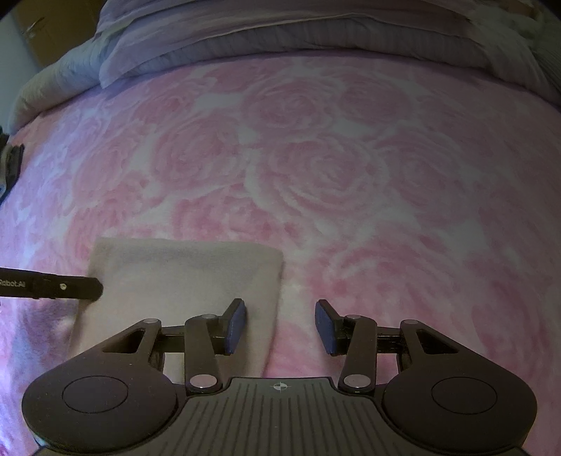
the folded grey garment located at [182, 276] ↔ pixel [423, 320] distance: 6.8 inches
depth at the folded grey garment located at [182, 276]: 6.5 inches
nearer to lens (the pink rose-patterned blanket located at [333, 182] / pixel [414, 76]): the pink rose-patterned blanket located at [333, 182]
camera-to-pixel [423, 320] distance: 6.2 inches
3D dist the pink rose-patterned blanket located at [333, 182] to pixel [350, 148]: 2.1 inches
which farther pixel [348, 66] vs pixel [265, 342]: pixel [348, 66]
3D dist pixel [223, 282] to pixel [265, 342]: 1.8 inches
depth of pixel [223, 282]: 6.4 inches
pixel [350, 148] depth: 9.8 inches
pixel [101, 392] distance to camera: 1.7 inches
